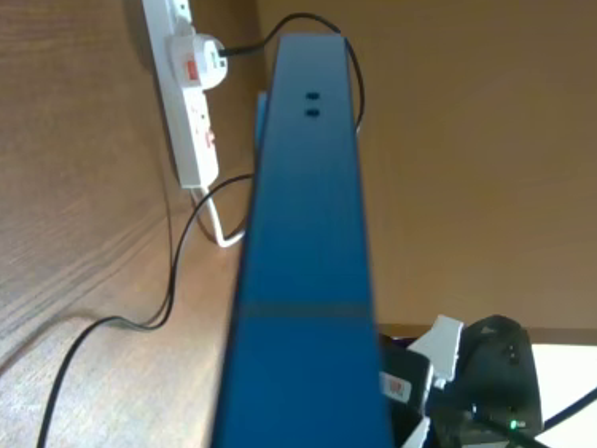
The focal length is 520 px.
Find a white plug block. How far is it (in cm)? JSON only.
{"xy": [190, 61], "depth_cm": 48.5}
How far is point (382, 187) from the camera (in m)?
0.906
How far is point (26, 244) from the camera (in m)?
0.332
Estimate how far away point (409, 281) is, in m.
0.958
